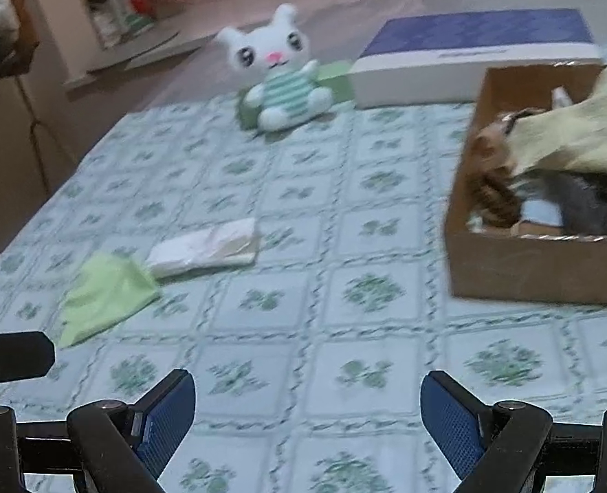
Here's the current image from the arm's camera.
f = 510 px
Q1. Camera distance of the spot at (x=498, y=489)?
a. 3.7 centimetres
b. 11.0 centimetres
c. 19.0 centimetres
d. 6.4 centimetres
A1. d

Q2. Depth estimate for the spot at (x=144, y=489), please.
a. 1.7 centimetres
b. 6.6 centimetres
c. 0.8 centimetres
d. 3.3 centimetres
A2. b

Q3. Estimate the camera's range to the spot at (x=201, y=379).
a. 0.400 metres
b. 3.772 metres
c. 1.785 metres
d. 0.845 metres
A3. a

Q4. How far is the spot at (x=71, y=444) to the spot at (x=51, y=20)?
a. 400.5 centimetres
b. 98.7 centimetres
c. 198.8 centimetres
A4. c

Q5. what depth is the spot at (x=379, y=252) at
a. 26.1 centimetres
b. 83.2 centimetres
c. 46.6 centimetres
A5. c

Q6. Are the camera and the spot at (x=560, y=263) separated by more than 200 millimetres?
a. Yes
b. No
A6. a

